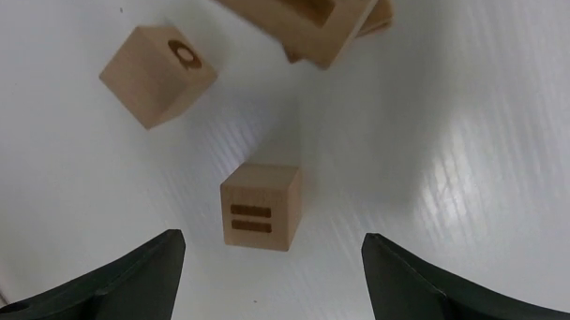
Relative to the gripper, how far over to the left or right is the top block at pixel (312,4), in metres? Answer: right 0.009
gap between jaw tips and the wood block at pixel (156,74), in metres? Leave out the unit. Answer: 0.080
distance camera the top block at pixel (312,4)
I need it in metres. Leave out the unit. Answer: 0.068
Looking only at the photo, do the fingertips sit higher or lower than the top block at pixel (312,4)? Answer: lower
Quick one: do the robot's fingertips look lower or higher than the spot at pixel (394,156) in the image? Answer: lower
